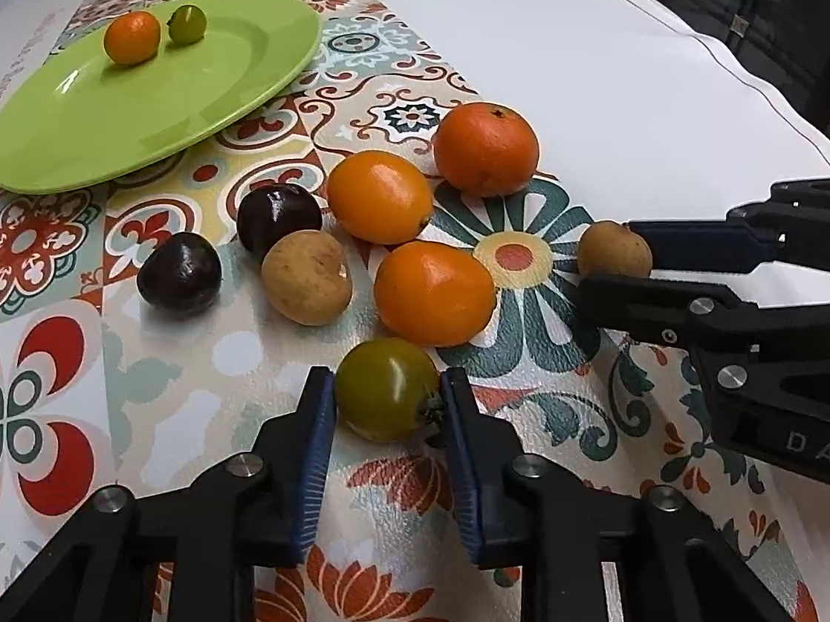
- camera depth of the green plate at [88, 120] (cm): 21.6
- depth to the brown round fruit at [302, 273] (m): 0.128
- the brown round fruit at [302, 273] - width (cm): 2.5
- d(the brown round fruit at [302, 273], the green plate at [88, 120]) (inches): 7.7
